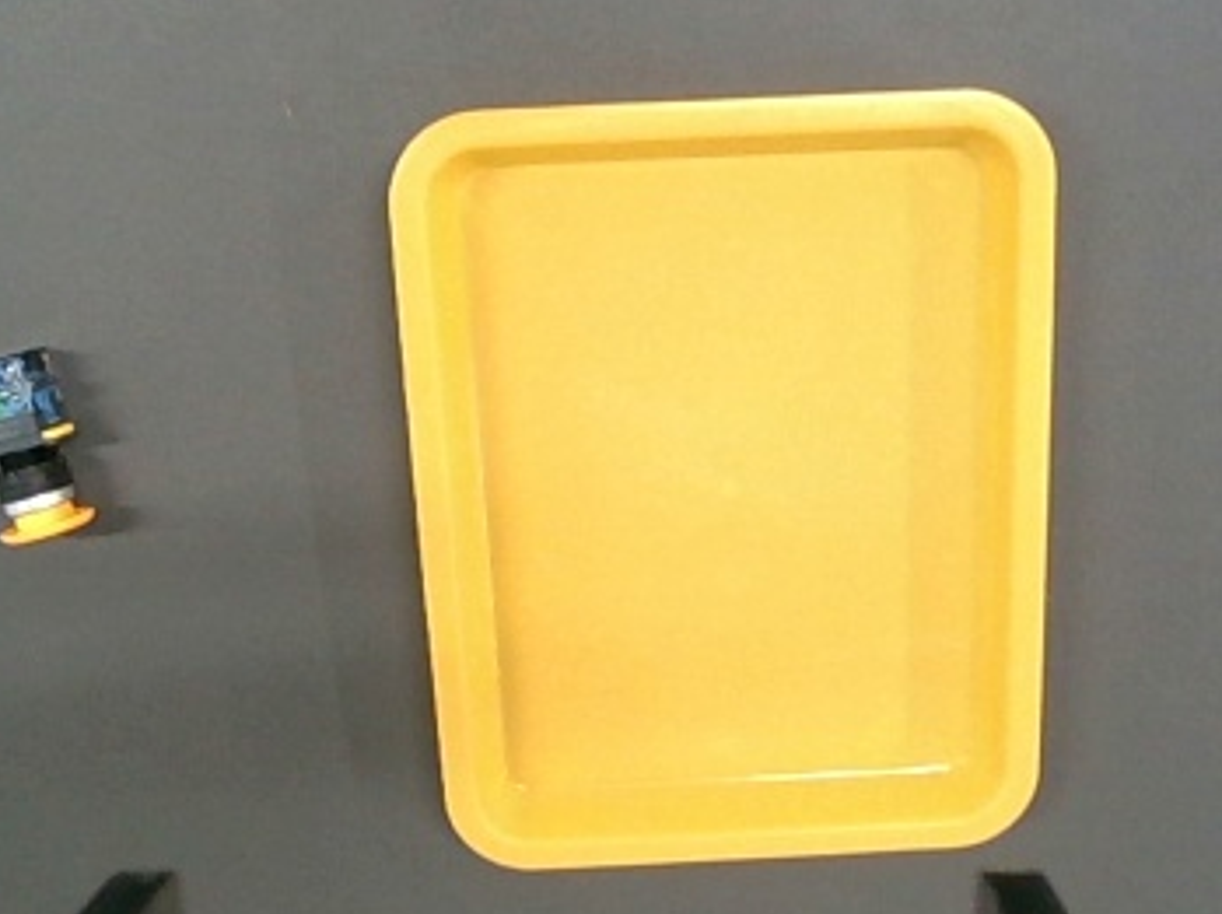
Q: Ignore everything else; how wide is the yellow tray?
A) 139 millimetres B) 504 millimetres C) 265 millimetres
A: C)
